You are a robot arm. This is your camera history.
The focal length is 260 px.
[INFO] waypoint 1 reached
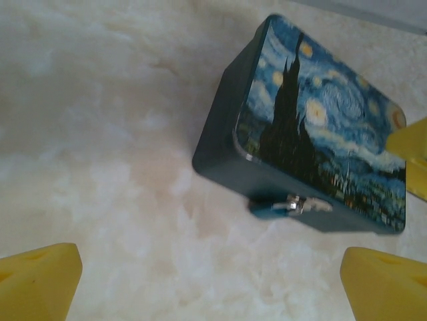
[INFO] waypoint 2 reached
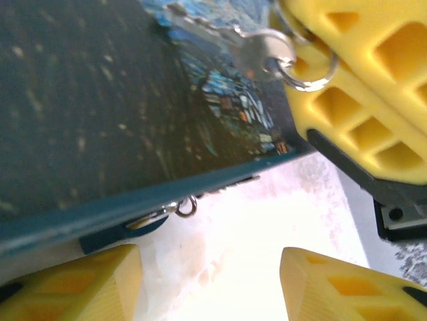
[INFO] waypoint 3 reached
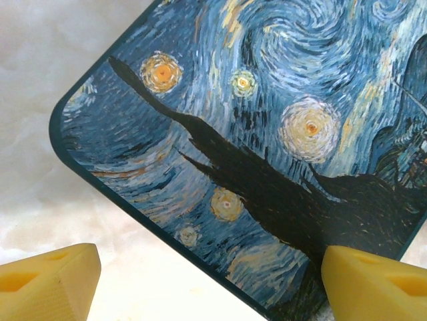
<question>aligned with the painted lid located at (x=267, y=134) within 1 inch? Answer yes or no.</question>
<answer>no</answer>
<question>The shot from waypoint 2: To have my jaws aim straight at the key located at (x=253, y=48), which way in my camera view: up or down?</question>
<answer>up</answer>
